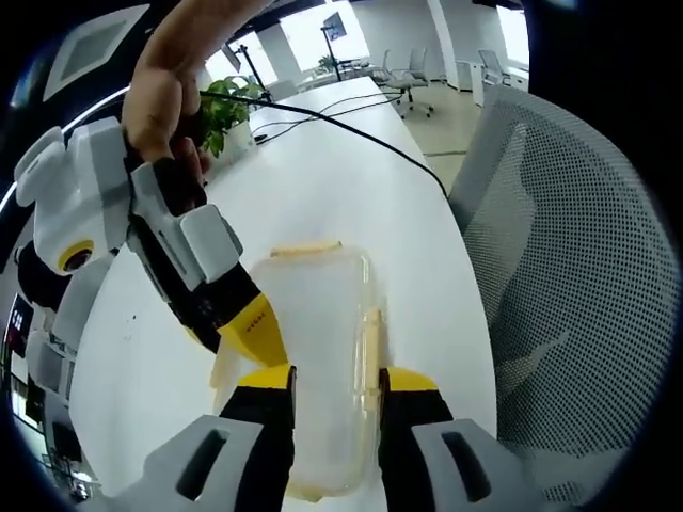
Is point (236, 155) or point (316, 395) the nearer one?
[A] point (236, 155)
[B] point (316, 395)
[B] point (316, 395)
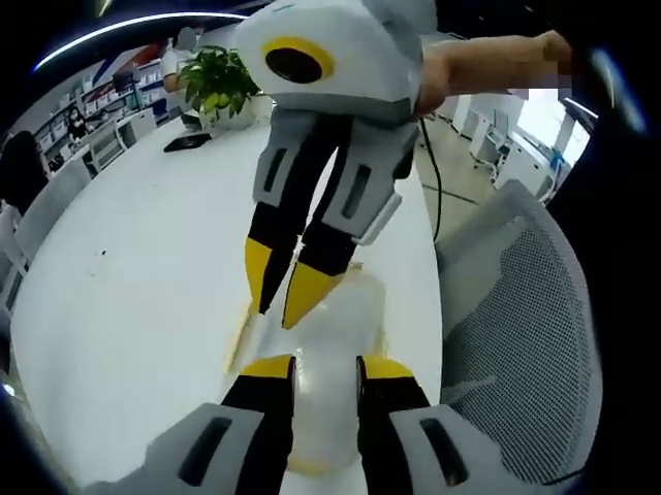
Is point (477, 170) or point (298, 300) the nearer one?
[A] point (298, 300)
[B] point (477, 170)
[A] point (298, 300)
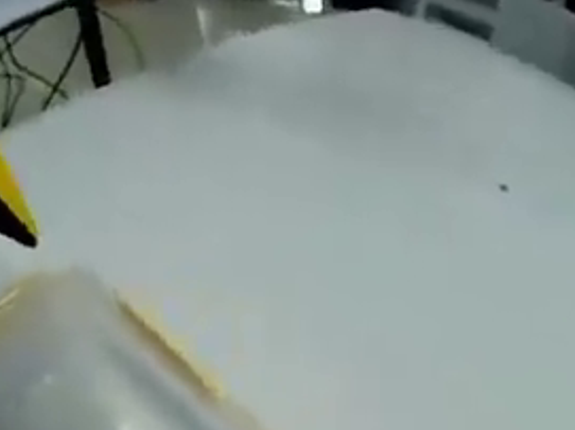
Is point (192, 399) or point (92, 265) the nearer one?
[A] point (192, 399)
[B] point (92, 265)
[A] point (192, 399)
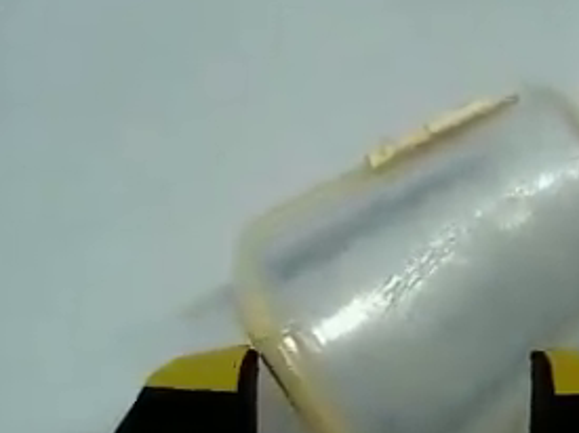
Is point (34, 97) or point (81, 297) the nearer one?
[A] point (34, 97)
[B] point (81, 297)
[B] point (81, 297)
